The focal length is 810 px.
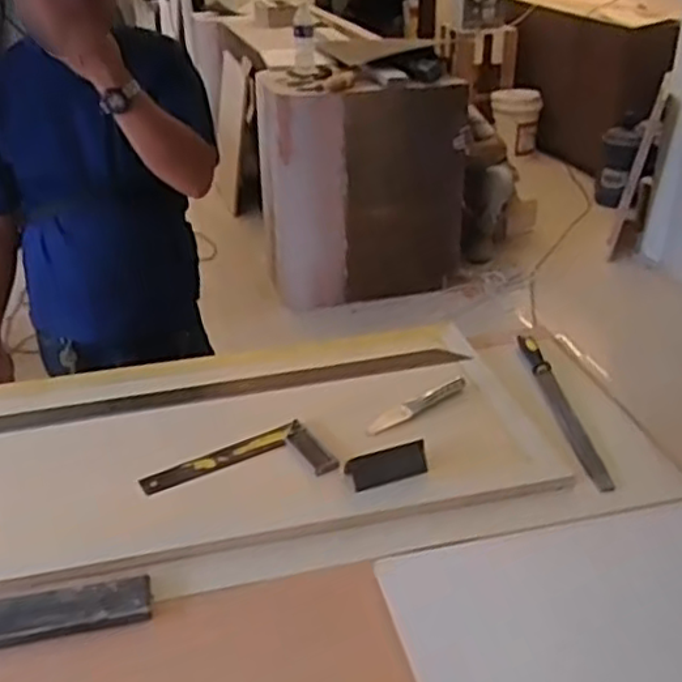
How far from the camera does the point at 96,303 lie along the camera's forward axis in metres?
1.557

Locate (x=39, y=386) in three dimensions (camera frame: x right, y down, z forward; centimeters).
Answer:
(-54.6, 8.2, 146.3)

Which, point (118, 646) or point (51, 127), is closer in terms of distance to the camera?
point (118, 646)

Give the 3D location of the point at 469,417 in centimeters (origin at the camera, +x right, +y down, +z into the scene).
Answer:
(20.4, 12.1, 127.7)

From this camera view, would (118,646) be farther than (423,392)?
No

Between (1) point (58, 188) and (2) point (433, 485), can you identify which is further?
(1) point (58, 188)

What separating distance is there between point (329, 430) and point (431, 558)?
36.0 cm

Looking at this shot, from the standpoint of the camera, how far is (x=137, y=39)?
1432 millimetres

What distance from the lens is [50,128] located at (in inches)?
56.60

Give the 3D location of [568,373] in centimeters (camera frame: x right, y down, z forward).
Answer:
(39.4, 5.6, 139.5)

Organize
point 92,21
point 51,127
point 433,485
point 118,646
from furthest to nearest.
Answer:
point 51,127
point 92,21
point 433,485
point 118,646

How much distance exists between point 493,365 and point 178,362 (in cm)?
62.0

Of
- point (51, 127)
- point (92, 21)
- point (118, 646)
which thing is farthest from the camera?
point (51, 127)

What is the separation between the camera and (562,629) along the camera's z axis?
902mm

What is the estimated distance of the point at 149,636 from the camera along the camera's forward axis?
0.876m

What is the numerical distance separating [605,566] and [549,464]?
25.4cm

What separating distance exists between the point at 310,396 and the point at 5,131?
2.405 feet

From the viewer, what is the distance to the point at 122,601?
3.078 feet

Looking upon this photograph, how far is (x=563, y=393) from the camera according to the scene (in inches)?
52.45

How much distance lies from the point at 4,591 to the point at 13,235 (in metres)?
0.813

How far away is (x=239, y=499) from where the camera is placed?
1.175m

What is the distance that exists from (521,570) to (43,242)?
3.448 feet

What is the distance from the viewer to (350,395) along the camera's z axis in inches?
50.66
